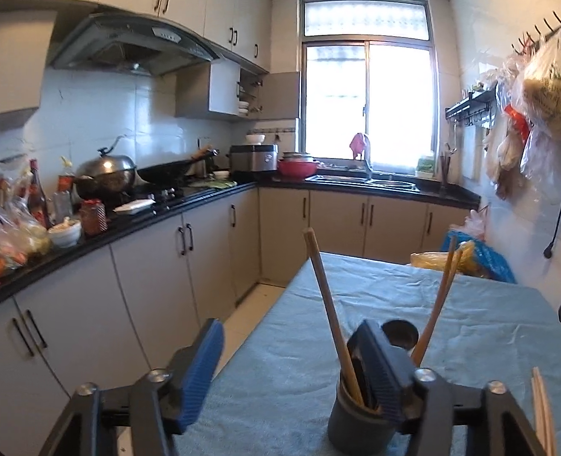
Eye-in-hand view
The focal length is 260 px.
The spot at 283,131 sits 7.1 feet from the camera.
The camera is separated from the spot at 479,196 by 4.1 feet.
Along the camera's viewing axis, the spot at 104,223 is 2.4 feet out.
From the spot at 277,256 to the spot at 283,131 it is 3.6 feet.
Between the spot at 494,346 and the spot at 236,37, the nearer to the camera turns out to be the spot at 494,346.
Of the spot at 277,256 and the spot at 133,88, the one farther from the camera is the spot at 277,256.
